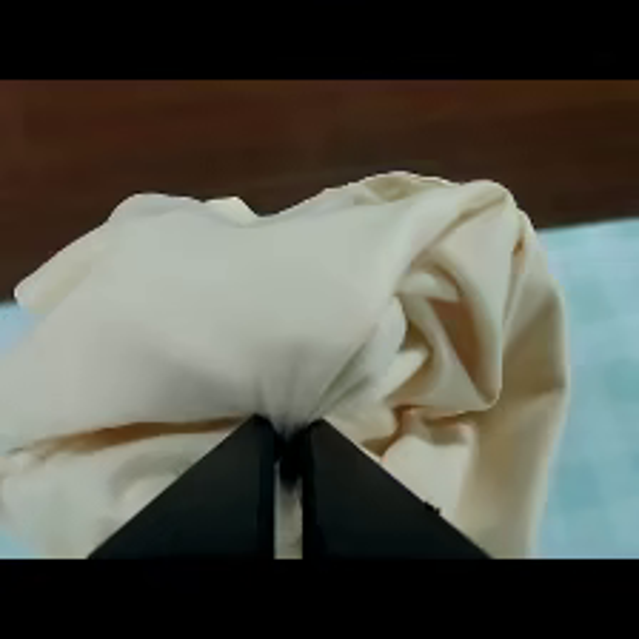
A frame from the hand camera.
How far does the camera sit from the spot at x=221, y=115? The spot at x=221, y=115 lies at roughly 65.7 cm from the camera.
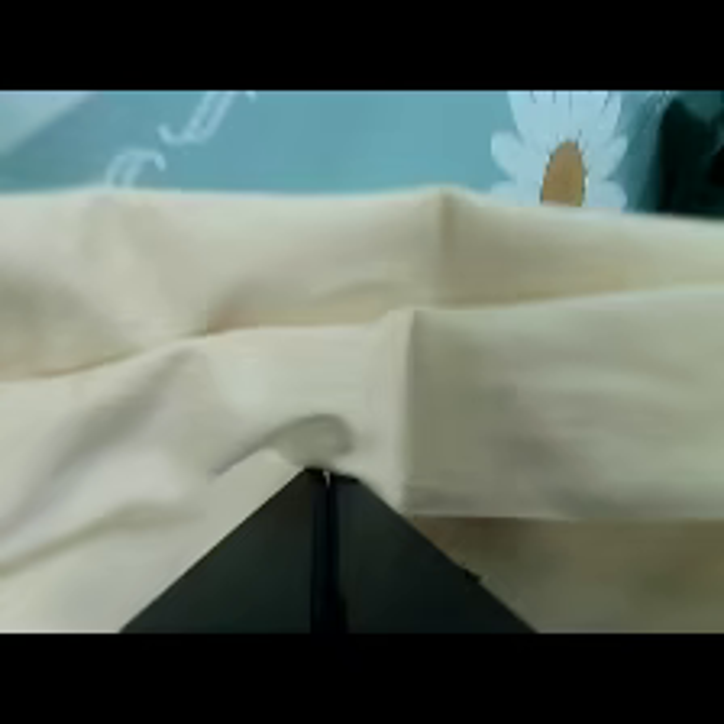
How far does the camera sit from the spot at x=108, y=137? The spot at x=108, y=137 lies at roughly 18.4 cm from the camera.
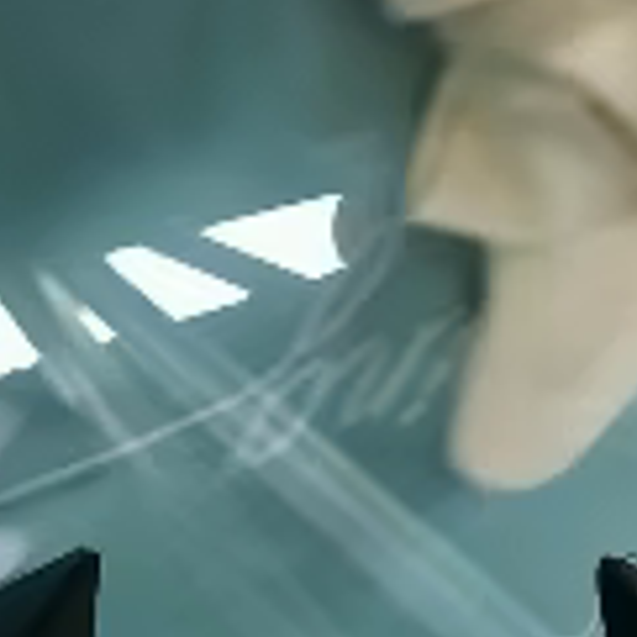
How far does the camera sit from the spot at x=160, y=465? The spot at x=160, y=465 lies at roughly 18.8 cm from the camera.
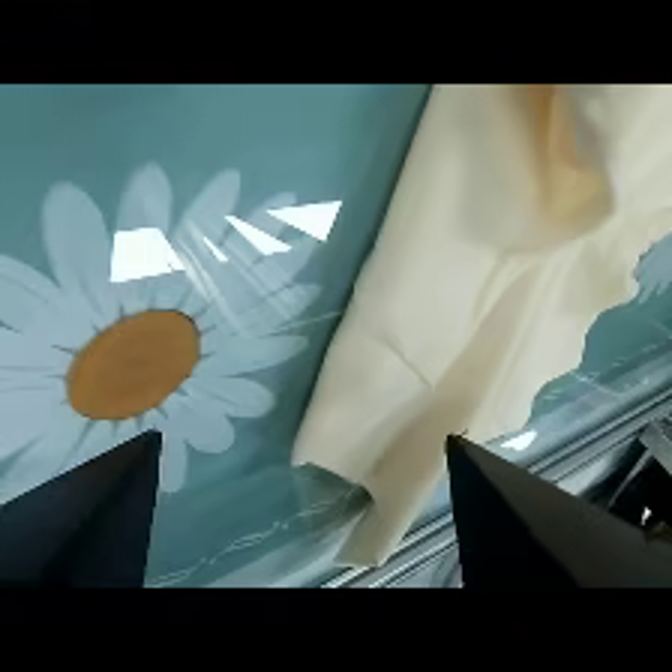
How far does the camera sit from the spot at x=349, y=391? The spot at x=349, y=391 lies at roughly 27.8 cm from the camera.
